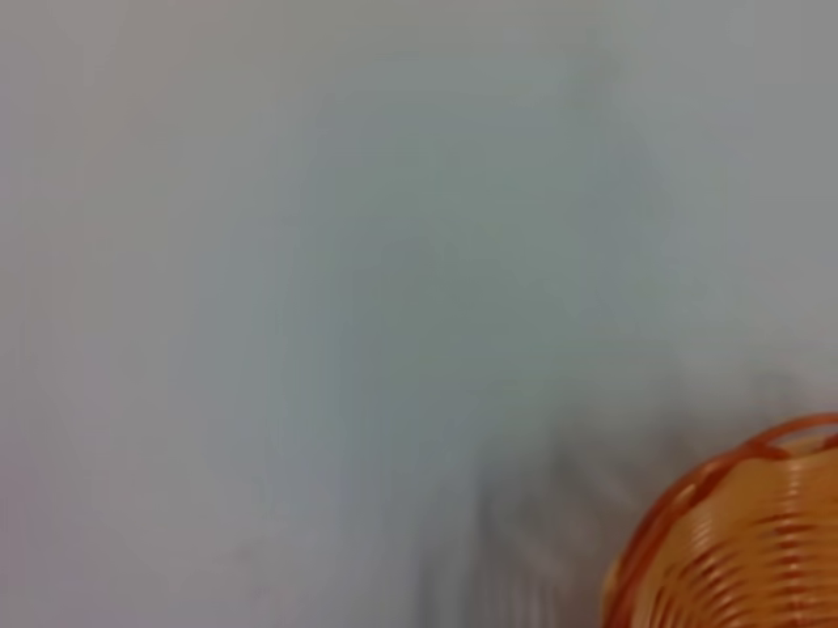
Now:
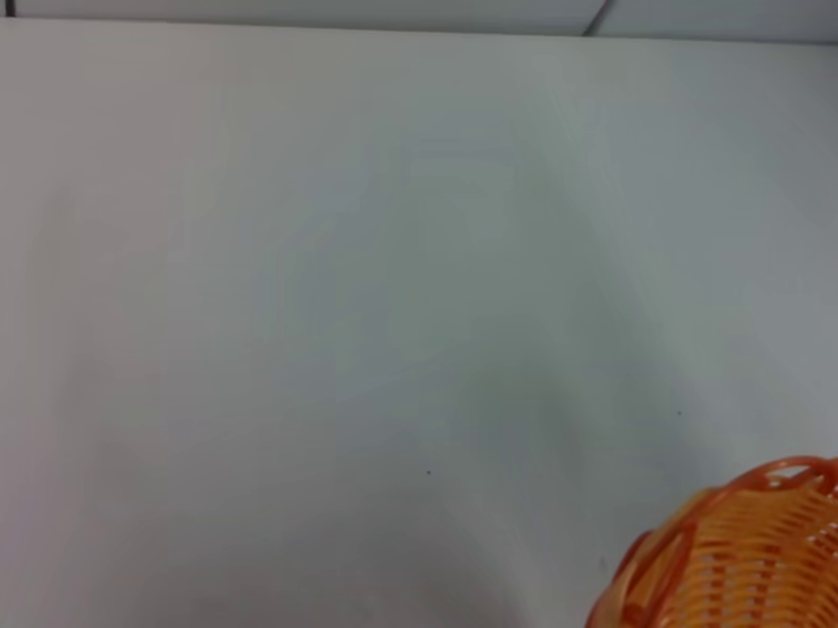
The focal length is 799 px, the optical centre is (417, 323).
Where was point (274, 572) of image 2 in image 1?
out of view
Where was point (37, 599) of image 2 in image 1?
[573, 321]
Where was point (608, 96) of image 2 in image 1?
out of view
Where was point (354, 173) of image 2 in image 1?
out of view
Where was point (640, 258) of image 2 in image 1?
out of view
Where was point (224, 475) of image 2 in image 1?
[804, 188]
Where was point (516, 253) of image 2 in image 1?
out of view
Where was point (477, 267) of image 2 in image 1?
out of view
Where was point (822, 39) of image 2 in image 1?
out of view
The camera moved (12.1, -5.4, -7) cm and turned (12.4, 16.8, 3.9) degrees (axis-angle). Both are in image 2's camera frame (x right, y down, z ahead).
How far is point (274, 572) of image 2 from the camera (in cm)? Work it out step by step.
Same point in image 1: out of view, so can't triangulate
Depth ≈ 32.9 cm
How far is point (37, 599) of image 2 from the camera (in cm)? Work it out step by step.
Same point in image 1: (573, 321)
Lens distortion: small
With the camera's turn undone = (573, 321) rotated by (-12.4, -16.8, -3.9) degrees = (342, 494)
Shift in x = 342 − 37 = 305 px
Pixels from centre = 342 − 417 = -75 px
Depth = (focal length × move right − pixels from centre × move ahead) / shift = (799 × 12.1 − (-75) × (-7)) / 305 = (9667.9 − 525) / 305 = 9142.9 / 305 = 30.0 cm
